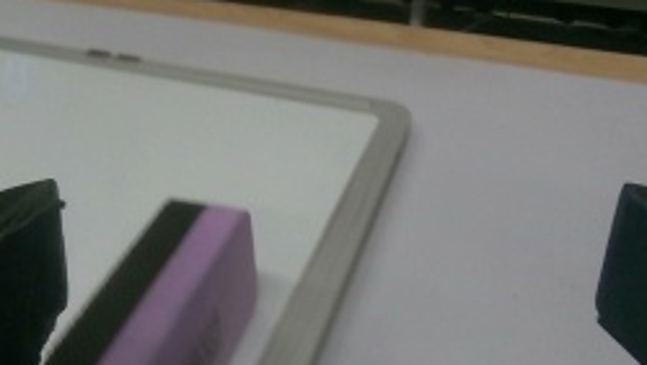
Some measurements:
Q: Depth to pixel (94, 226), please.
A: 25.2 centimeters
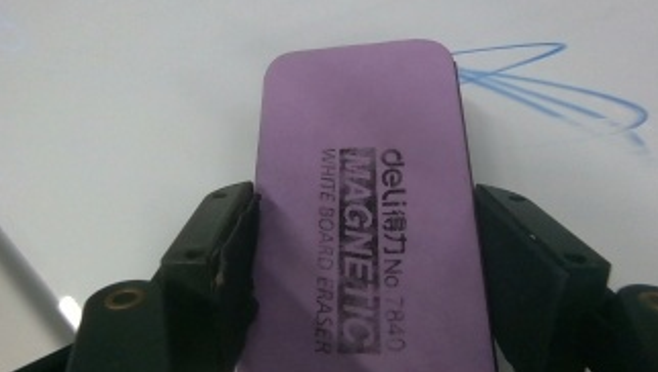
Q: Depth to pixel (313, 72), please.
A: 10.3 centimeters
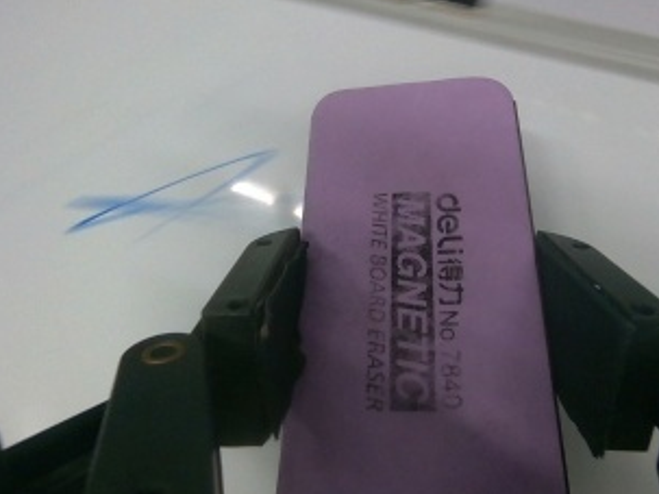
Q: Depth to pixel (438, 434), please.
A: 7.7 centimeters
